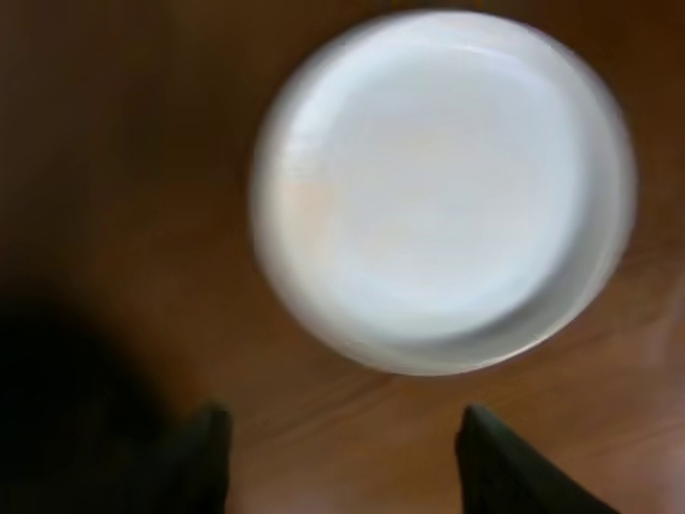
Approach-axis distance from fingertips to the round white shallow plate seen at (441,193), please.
about 18.5 centimeters
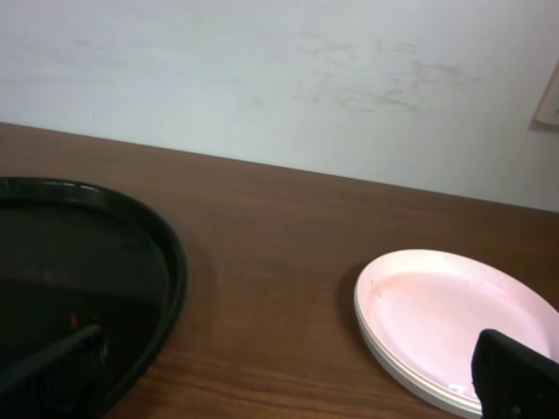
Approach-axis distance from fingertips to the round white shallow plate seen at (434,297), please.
about 24.3 centimeters
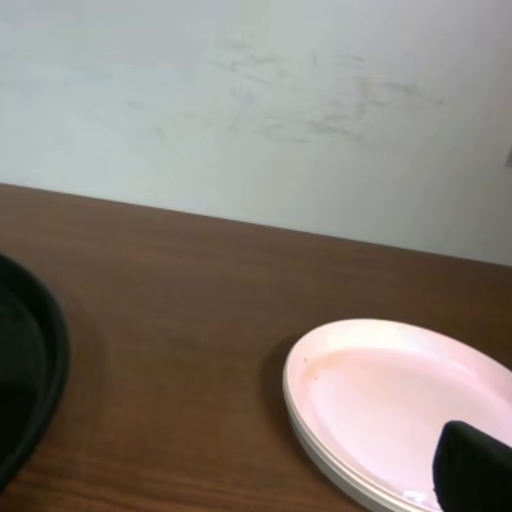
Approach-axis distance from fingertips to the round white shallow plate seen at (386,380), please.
about 24.3 centimeters
